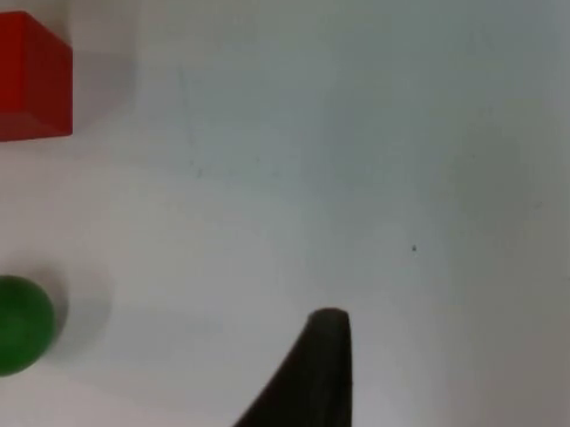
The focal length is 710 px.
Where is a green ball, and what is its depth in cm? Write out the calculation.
Position in the image: (21, 324)
Edges: (26, 279), (26, 367)
Size in pixels = 367 − 279 = 88 px
True size ≈ 3.9 cm
Distance = focal length × true size ÷ size in pixels = 710 × 3.9 ÷ 88 = 31.5 cm
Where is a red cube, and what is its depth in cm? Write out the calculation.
Position in the image: (31, 78)
Edges: (35, 18), (35, 137)
Size in pixels = 137 − 18 = 119 px
True size ≈ 5.9 cm
Distance = focal length × true size ÷ size in pixels = 710 × 5.9 ÷ 119 = 35.2 cm
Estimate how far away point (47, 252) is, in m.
0.36
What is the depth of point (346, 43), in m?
0.38
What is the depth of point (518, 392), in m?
0.34
